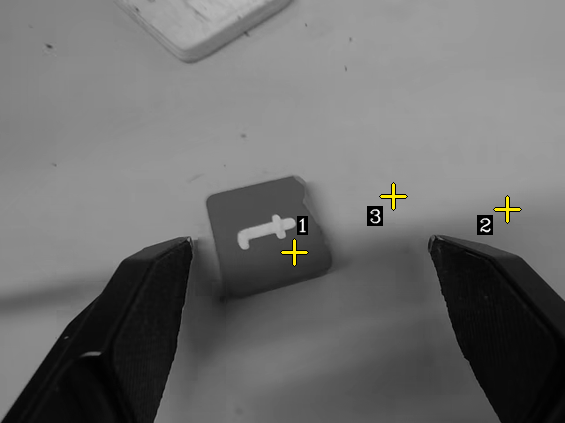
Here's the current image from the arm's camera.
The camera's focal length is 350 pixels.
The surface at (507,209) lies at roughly 11.0 centimetres from the camera.
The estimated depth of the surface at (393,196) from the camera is 11.1 centimetres.
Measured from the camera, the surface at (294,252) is 9.4 centimetres away.
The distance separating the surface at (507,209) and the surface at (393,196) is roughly 3.6 centimetres.
